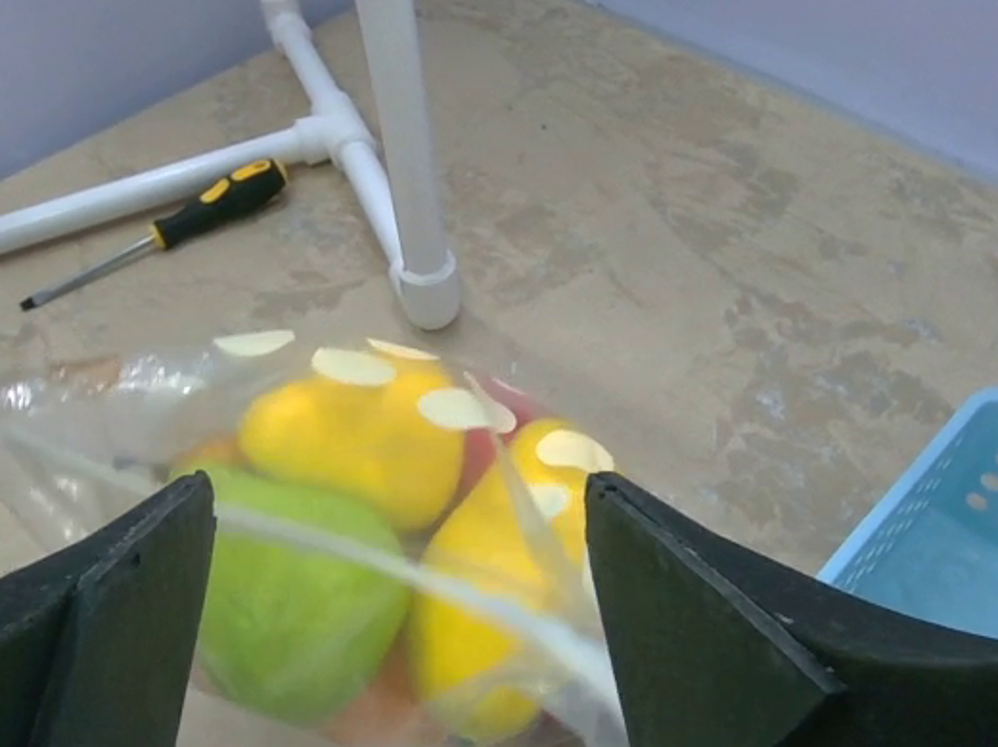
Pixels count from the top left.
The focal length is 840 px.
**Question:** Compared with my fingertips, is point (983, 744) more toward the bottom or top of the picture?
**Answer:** Point (983, 744) is closer to the bottom edge than the fingertips.

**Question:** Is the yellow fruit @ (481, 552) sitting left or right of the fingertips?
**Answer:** The yellow fruit @ (481, 552) lies to the gripper's right.

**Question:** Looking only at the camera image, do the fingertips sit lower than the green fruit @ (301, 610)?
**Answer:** No.

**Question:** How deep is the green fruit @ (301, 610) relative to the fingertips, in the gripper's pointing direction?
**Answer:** Projected onto the approach axis, the distance from the fingertips to the green fruit @ (301, 610) comes to 2.9 cm.

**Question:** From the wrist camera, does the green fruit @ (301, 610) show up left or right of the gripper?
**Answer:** Aligning the TCP with the green fruit @ (301, 610) requires a shift to the left.

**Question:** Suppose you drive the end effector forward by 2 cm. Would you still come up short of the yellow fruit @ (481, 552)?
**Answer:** Yes

